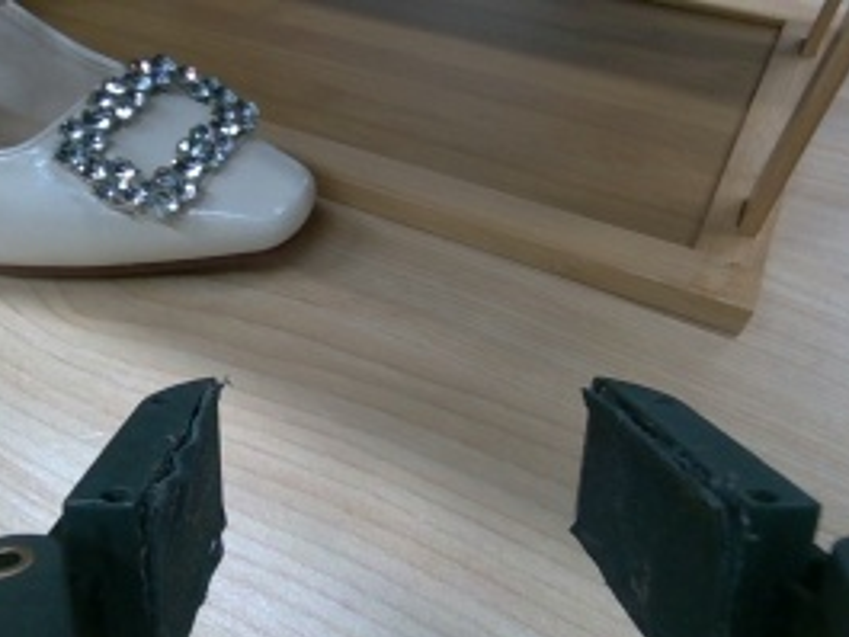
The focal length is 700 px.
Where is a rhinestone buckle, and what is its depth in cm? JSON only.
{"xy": [142, 193], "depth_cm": 18.4}
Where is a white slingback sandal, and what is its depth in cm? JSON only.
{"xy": [65, 161], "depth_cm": 18.4}
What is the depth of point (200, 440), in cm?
8.8
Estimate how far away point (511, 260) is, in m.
0.216
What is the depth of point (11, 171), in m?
0.186
